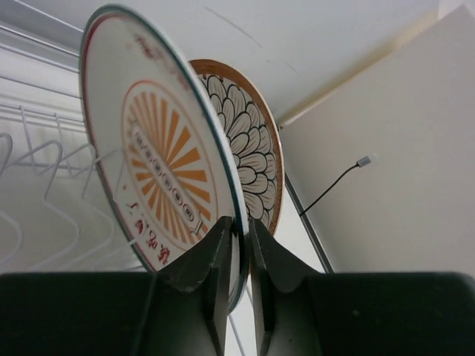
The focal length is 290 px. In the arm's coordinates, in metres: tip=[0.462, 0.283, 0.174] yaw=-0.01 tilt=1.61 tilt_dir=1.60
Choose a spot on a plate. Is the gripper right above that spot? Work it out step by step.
Plate: pixel (245, 115)
Spot straight below the gripper: (79, 318)
Offset right in the picture ~ 0.015 m
Offset up in the picture ~ 0.121 m
Picture right, in the arm's axes = (cos(yaw), sin(yaw)) = (cos(-0.01), sin(-0.01)) = (1.000, -0.010)
Picture up, in the arm's axes = (-sin(yaw), cos(yaw)) = (0.010, 1.000)
Move = offset right * picture right + offset up * picture up = 0.015 * (1.000, -0.010) + 0.121 * (0.010, 1.000) = (0.016, 0.121) m
New position = tip + move = (0.462, 0.283) + (0.016, 0.121) = (0.478, 0.404) m
Length of the move = sqrt(0.016**2 + 0.121**2) = 0.122 m
Lined up (within 0.02 m)? 0.122 >= 0.02, so no
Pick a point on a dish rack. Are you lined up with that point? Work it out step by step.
Dish rack: pixel (60, 225)
Spot straight below the gripper: (79, 318)
Offset right in the picture ~ -0.046 m
Offset up in the picture ~ 0.072 m
Picture right, in the arm's axes = (cos(yaw), sin(yaw)) = (cos(-0.01), sin(-0.01)) = (1.000, -0.010)
Picture up, in the arm's axes = (-sin(yaw), cos(yaw)) = (0.010, 1.000)
Move = offset right * picture right + offset up * picture up = -0.046 * (1.000, -0.010) + 0.072 * (0.010, 1.000) = (-0.045, 0.072) m
New position = tip + move = (0.462, 0.283) + (-0.045, 0.072) = (0.417, 0.355) m
Length of the move = sqrt((-0.045)**2 + 0.072**2) = 0.085 m
Lined up (within 0.02 m)? 0.085 >= 0.02, so no
